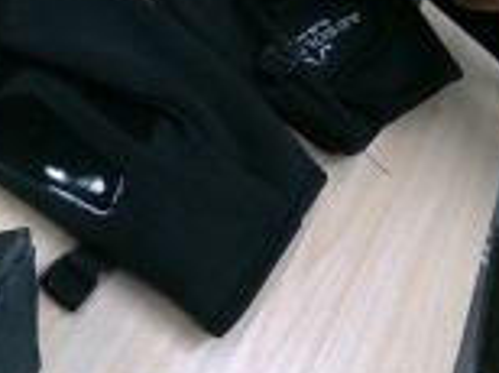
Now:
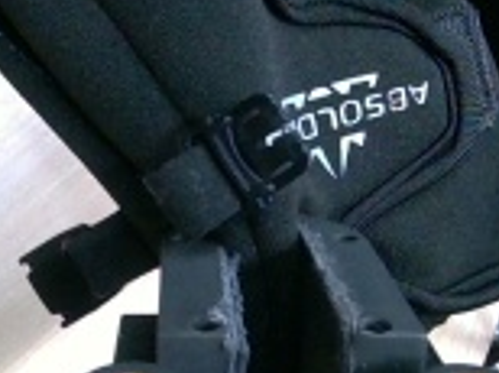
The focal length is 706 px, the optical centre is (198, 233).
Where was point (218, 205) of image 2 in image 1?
moved
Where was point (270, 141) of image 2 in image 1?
moved
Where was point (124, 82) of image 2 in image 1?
moved
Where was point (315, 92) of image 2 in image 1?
moved
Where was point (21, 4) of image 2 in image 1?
moved
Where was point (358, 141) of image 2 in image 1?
moved
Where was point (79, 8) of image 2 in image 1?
moved
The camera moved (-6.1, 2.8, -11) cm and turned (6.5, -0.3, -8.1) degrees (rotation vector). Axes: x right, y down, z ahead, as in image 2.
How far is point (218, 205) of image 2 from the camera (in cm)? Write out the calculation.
Match in image 1: it moved, so can't triangulate
Depth ≈ 9.9 cm
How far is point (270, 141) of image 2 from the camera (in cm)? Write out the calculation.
Match in image 1: it moved, so can't triangulate
Depth ≈ 10.1 cm
